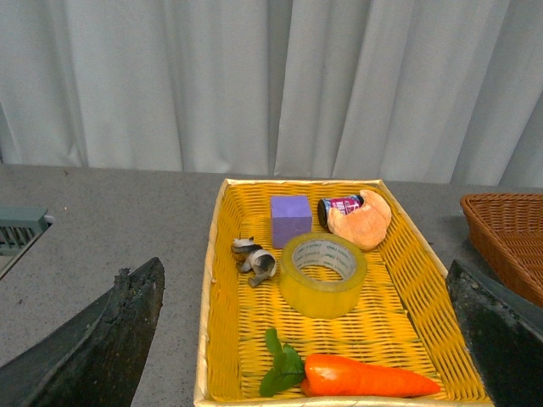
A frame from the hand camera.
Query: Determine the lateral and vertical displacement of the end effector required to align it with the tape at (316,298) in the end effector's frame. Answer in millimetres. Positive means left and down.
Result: (-43, 225)
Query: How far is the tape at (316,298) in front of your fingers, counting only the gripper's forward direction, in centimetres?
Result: 21.3
